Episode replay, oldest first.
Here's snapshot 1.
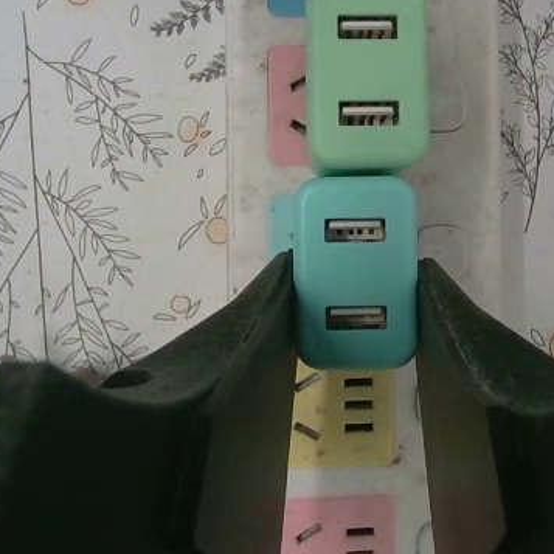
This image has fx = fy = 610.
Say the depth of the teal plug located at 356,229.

approx. 0.127 meters

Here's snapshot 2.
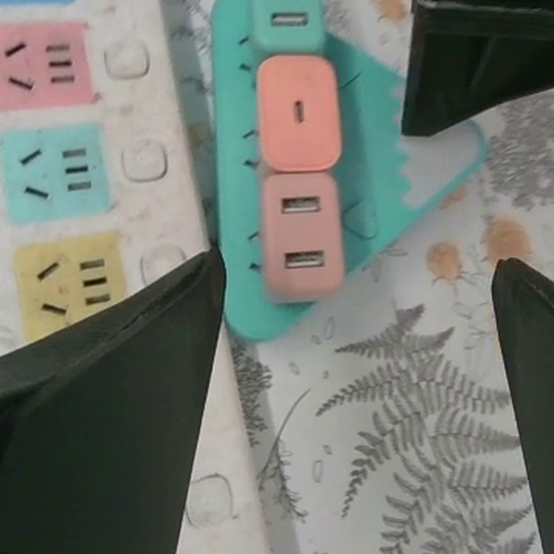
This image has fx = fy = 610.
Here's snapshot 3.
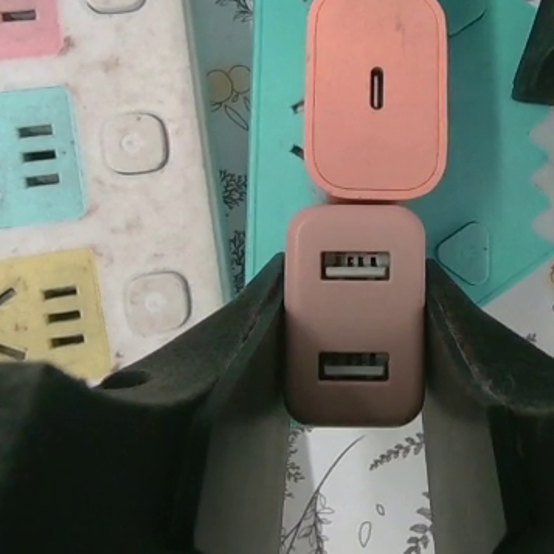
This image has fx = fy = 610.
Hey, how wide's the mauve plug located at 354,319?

approx. 0.026 meters

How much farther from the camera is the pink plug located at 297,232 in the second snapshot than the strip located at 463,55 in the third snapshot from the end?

0.030 meters

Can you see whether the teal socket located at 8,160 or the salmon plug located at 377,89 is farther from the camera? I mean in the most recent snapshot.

the teal socket

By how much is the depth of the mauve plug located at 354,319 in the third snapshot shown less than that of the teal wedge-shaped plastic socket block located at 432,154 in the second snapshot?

0.150 meters

